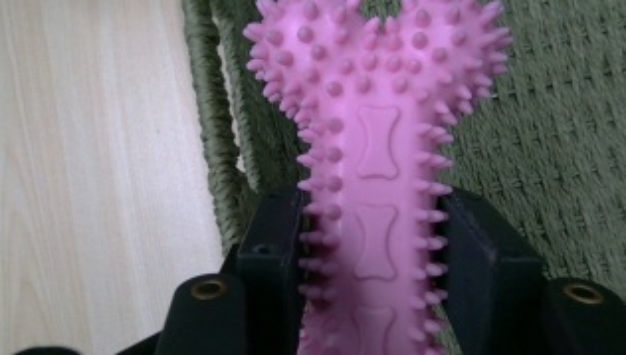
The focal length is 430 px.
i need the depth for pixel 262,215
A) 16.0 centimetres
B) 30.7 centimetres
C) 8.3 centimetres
C)
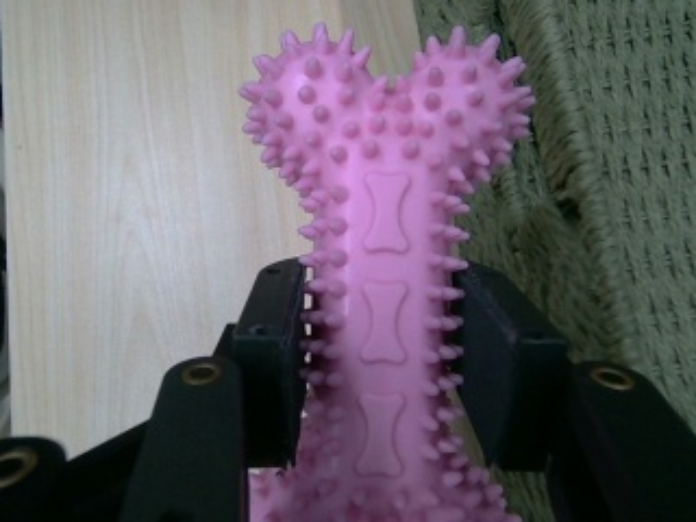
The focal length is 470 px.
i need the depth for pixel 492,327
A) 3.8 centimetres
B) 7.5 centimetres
B)
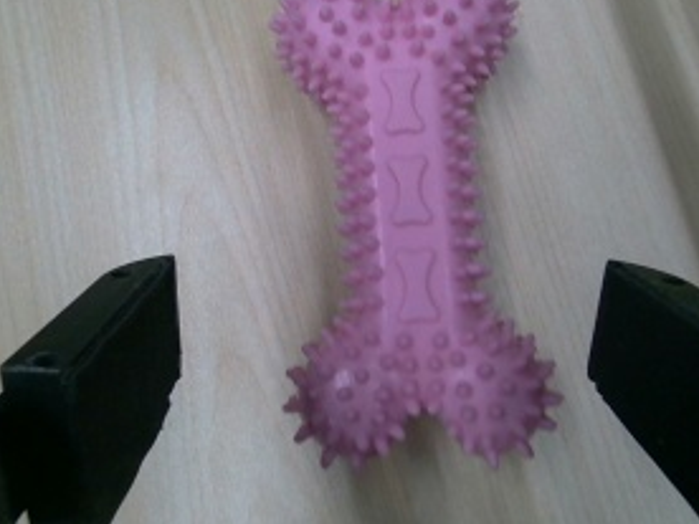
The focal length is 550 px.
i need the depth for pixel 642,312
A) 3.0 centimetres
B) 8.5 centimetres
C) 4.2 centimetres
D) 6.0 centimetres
B)
